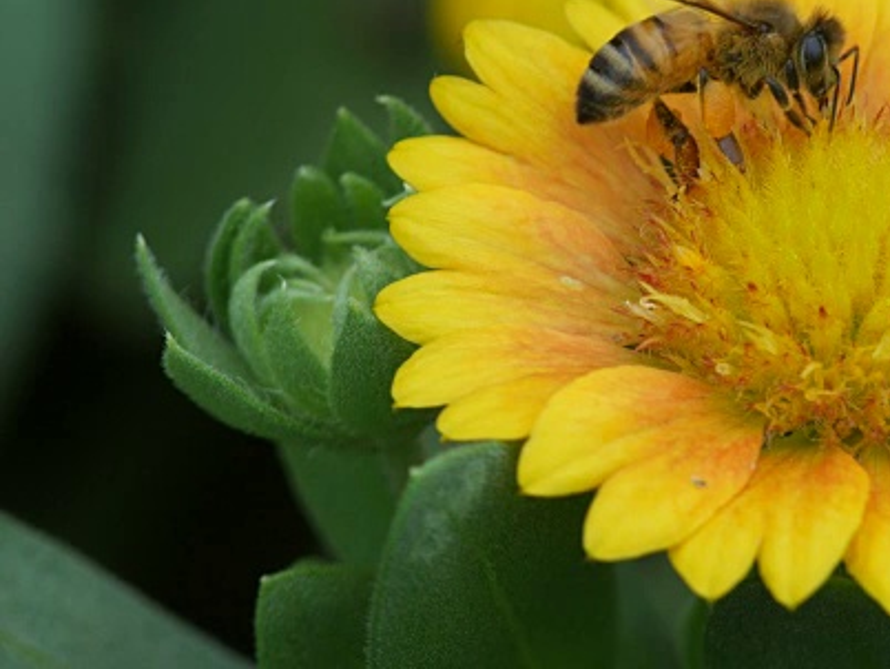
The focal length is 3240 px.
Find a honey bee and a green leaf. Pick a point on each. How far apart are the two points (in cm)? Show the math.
Honey bee: pixel (713, 49), depth ≈ 16.2 cm
Green leaf: pixel (368, 353), depth ≈ 14.5 cm
Difference in the image plane ≈ 2.1 cm
Depth difference = 16.2 - 14.5 = 1.7 cm
Total distance = sqrt(difference in the image plane^2 + depth difference^2) = sqrt(2.1^2 + 1.7^2) = 2.7 cm
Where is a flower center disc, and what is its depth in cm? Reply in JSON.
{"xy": [846, 284], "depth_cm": 15.2}
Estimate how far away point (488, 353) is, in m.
0.141
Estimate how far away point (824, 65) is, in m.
0.159
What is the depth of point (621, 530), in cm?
13.3
